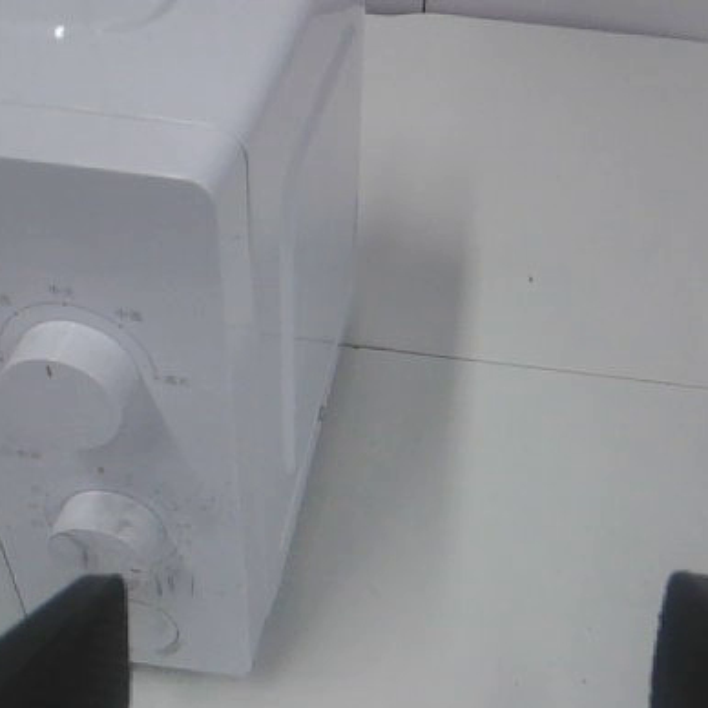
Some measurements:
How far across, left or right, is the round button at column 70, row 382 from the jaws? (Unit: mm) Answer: The lateral move that lines the hand up with the round button at column 70, row 382 is 89 mm left.
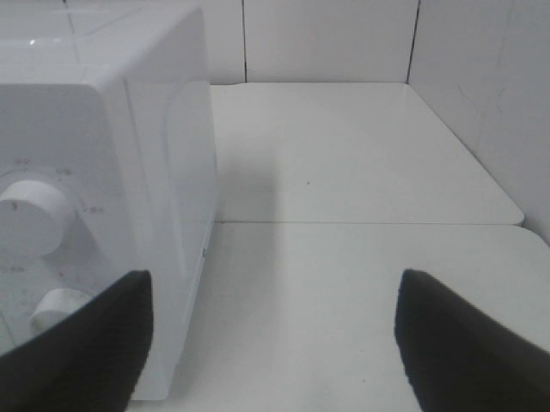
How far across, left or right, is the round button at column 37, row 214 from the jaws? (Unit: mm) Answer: The lateral move that lines the hand up with the round button at column 37, row 214 is 113 mm left.
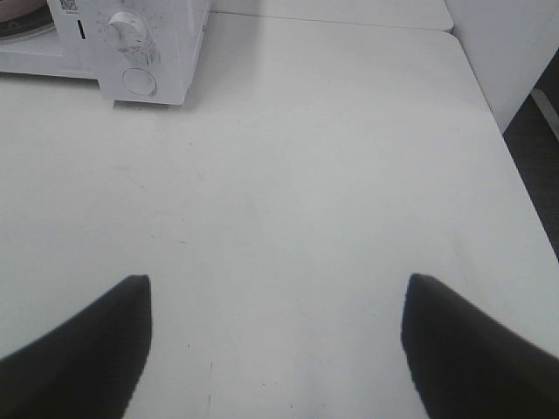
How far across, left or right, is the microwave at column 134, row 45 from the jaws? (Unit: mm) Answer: The lateral move that lines the hand up with the microwave is 134 mm left.
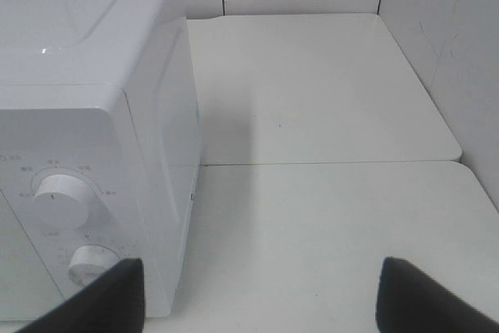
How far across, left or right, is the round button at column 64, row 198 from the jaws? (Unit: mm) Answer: The lateral move that lines the hand up with the round button at column 64, row 198 is 128 mm left.
